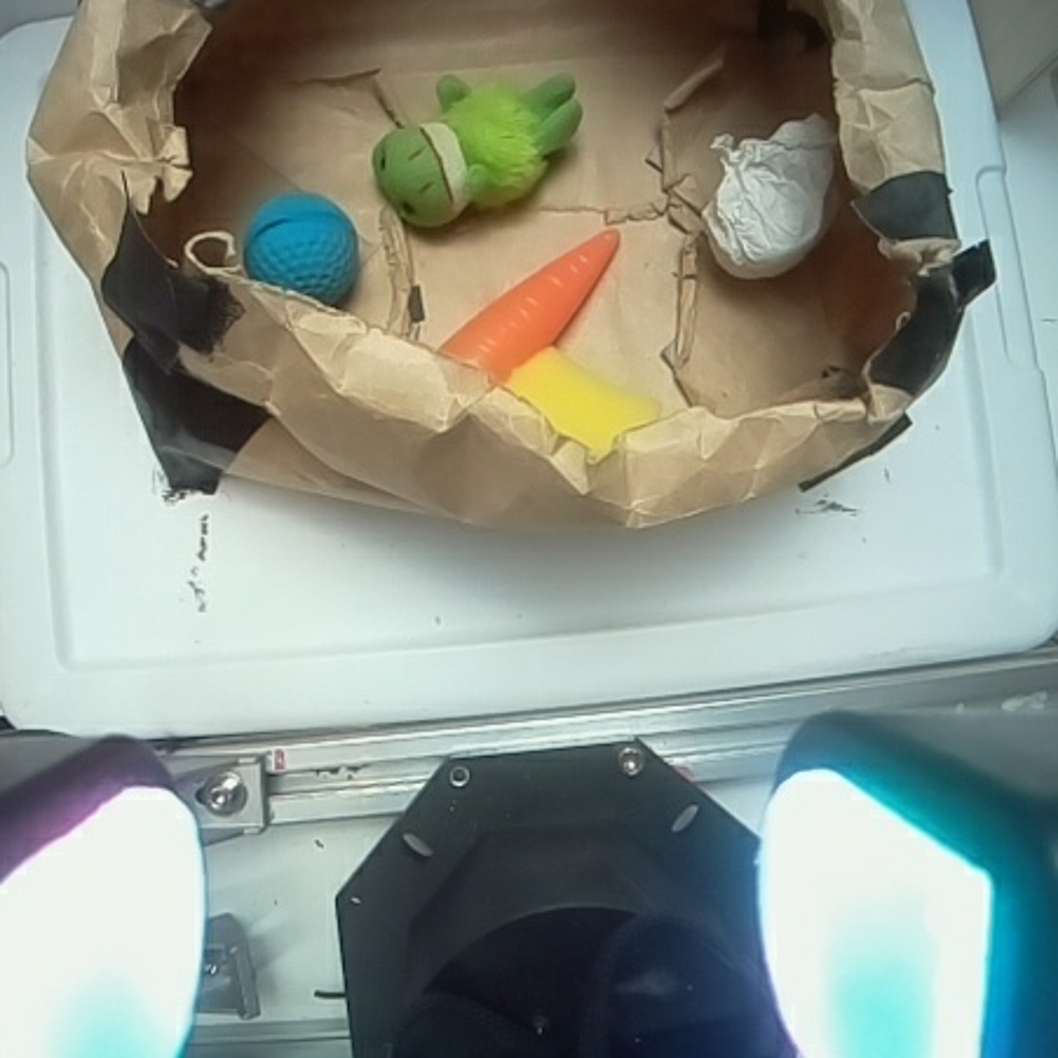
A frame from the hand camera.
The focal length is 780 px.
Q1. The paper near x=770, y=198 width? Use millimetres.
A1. 36 mm

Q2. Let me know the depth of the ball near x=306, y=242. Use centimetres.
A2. 27.0 cm

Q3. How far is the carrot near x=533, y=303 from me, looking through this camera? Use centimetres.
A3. 29.1 cm

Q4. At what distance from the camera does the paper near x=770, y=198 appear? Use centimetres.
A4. 25.4 cm

